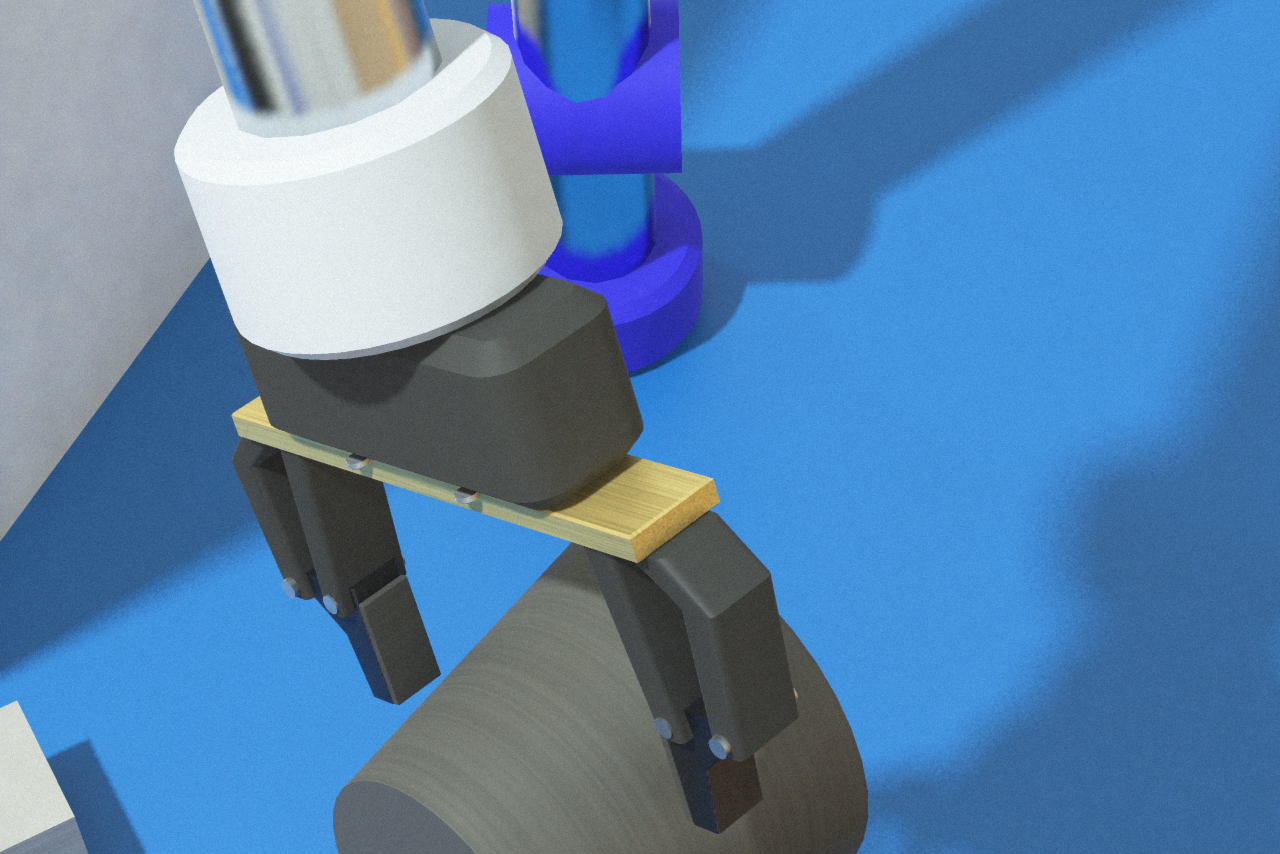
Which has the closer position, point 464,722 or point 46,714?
point 464,722

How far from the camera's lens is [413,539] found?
98.8cm

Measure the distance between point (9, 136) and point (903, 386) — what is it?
0.968 ft

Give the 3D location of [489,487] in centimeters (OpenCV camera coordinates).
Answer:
(-2.8, 1.1, 58.8)

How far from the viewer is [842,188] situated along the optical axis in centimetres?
106.2

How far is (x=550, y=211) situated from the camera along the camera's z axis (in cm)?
59.3

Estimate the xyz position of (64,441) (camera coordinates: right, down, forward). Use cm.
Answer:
(-18.2, 0.5, 100.6)

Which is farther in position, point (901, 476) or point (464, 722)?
point (901, 476)

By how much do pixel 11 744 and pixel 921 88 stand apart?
1.269ft

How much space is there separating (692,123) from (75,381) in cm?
22.9

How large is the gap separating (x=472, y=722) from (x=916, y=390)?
1.334 feet

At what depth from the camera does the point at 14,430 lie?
3.190 ft

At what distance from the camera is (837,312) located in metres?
1.034

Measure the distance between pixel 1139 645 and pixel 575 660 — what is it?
361 mm

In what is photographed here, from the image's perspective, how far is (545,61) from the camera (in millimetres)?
918

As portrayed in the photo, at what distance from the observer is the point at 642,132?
36.68 inches

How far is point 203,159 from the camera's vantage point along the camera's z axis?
1.884 ft

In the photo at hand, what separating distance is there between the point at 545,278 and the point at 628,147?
1.150 ft

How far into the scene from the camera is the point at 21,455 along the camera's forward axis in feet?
3.224

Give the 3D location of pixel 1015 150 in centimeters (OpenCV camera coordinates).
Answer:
(12.6, -9.3, 107.0)
